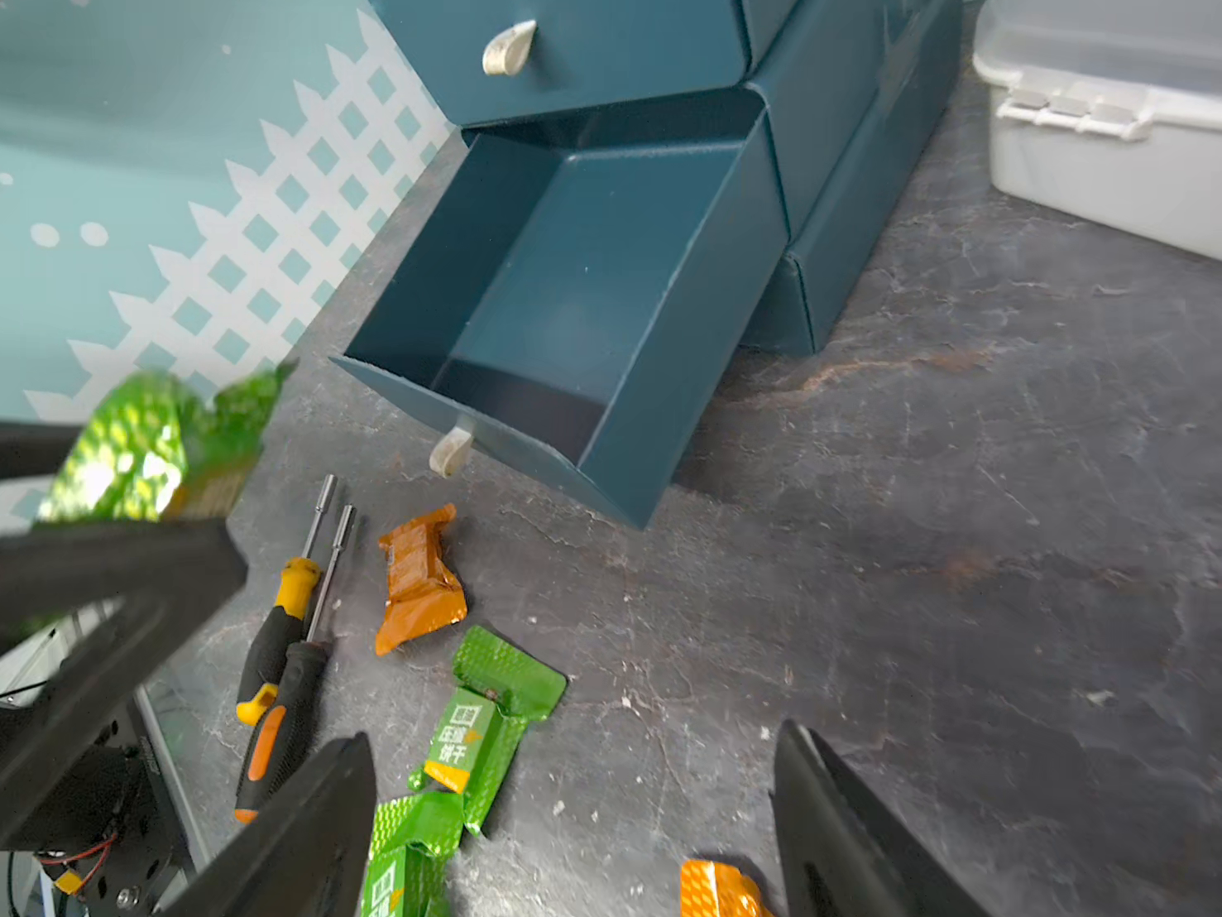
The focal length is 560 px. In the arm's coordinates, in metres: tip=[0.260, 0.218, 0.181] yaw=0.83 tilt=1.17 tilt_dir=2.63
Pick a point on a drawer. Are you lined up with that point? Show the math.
Drawer: at (556, 322)
Where the gripper would land if lowered vertically: (774, 860)
Gap right in the image: about -0.052 m
Gap up in the image: about 0.232 m
Image right, in the arm's axes = (cos(yaw), sin(yaw)) = (cos(0.83), sin(0.83)) = (0.675, 0.738)
Image up, in the arm's axes = (-sin(yaw), cos(yaw)) = (-0.738, 0.675)
Move = gap right * image right + gap up * image up = -0.052 * (0.675, 0.738) + 0.232 * (-0.738, 0.675) = (-0.206, 0.118) m
Target = tip + move = (0.260, 0.218) + (-0.206, 0.118) = (0.054, 0.336) m
Length of the move = sqrt((-0.206)^2 + 0.118^2) = 0.237 m
Lined up (within 0.02 m)? 0.237 >= 0.02, so no
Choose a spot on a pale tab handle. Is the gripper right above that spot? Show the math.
Pale tab handle: at (506, 53)
Where the gripper would land if lowered vertically: (774, 860)
Gap right in the image: about -0.014 m
Gap up in the image: about 0.246 m
Image right, in the arm's axes = (cos(yaw), sin(yaw)) = (cos(0.83), sin(0.83)) = (0.675, 0.738)
Image up, in the arm's axes = (-sin(yaw), cos(yaw)) = (-0.738, 0.675)
Move = gap right * image right + gap up * image up = -0.014 * (0.675, 0.738) + 0.246 * (-0.738, 0.675) = (-0.191, 0.156) m
Target = tip + move = (0.260, 0.218) + (-0.191, 0.156) = (0.069, 0.374) m
Length of the move = sqrt((-0.191)^2 + 0.156^2) = 0.247 m
Lined up (within 0.02 m)? 0.247 >= 0.02, so no
